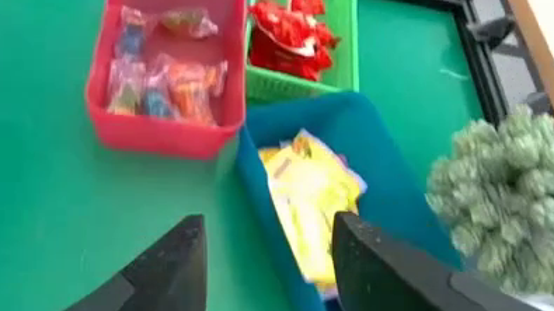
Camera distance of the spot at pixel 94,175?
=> Somewhere near 37.2 cm.
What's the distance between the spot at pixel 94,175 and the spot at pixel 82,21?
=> It comes to 17.7 cm.
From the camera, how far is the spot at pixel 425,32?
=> It's about 60.8 cm away.
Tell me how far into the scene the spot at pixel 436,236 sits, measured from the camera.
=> Somewhere near 38.3 cm.
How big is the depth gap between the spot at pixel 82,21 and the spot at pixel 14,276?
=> The spot at pixel 82,21 sits 13.4 cm further back.
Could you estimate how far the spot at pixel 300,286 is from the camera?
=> Approximately 33.5 cm.
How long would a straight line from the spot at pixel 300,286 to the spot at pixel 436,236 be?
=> 12.4 cm
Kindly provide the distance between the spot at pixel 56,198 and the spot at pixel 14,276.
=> Roughly 6.9 cm in a straight line.
